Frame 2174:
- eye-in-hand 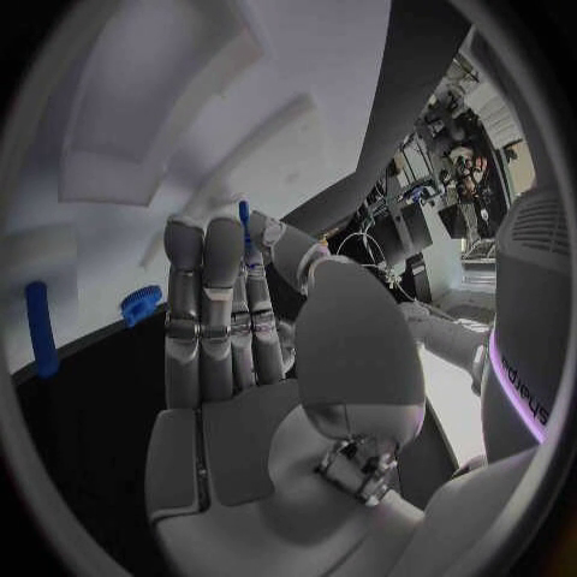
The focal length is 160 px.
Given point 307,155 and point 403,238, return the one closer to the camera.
That's point 307,155.
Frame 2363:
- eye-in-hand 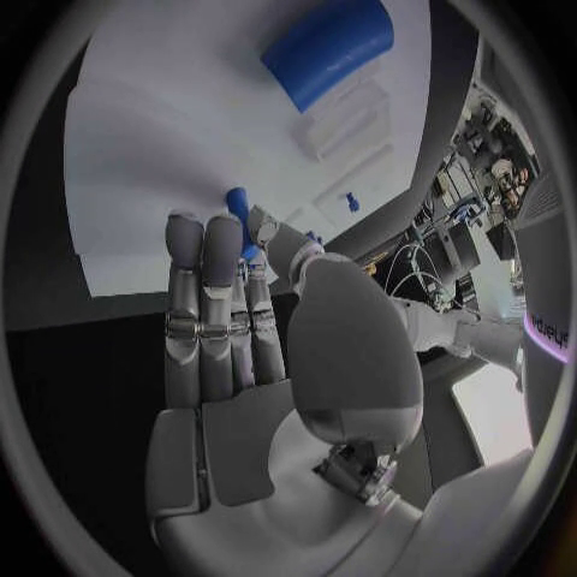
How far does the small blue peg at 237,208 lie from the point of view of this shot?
Maybe 0.110 m.
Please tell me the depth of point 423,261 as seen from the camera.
About 1.014 m.
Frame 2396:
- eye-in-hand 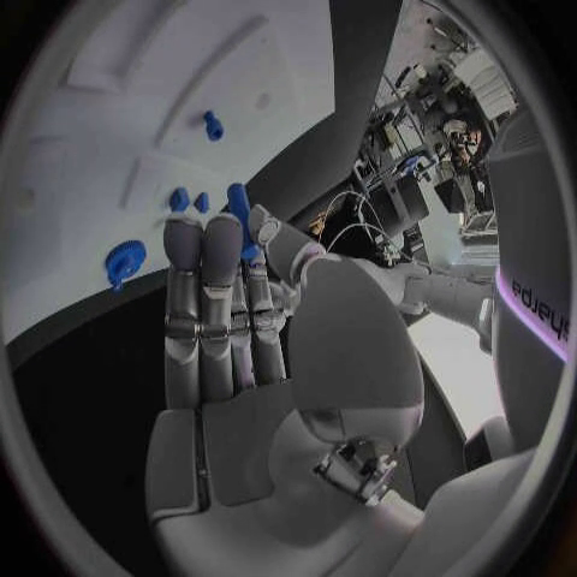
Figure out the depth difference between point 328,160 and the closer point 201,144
Around 0.208 m, I think.
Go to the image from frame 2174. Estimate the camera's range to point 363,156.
It's roughly 0.167 m from the lens.
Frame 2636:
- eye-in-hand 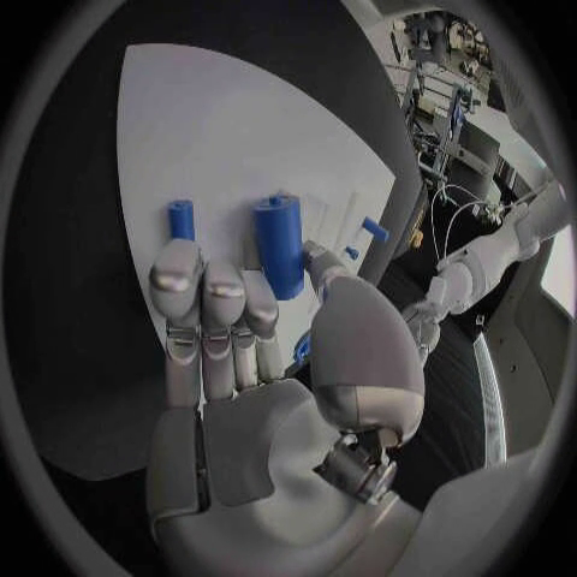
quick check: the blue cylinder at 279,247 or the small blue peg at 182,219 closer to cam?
The small blue peg is closest.
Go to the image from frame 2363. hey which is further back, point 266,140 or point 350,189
point 350,189
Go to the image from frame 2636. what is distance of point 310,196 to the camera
Depth: 0.143 m.
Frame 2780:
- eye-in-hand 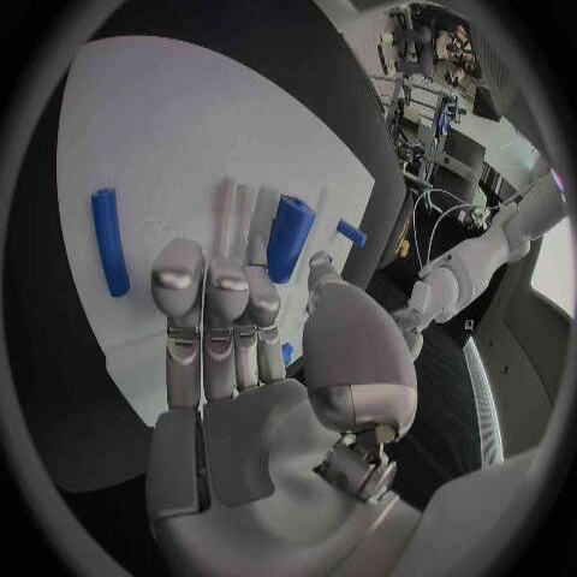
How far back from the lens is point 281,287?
Estimated at 0.207 m.
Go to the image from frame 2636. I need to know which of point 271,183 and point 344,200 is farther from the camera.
That would be point 344,200.
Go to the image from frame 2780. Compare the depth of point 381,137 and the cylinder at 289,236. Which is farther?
Point 381,137 sits farther back.
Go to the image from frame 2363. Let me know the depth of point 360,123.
It's about 0.103 m away.
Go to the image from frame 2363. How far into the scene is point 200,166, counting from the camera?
Depth: 0.089 m.
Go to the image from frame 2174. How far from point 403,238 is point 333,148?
Roughly 1.231 m in a straight line.
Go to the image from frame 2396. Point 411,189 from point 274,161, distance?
Close to 1.270 m.
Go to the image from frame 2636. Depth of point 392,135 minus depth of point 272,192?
Point 392,135 is 0.058 m farther back.
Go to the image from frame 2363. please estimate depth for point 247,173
It's about 0.114 m away.
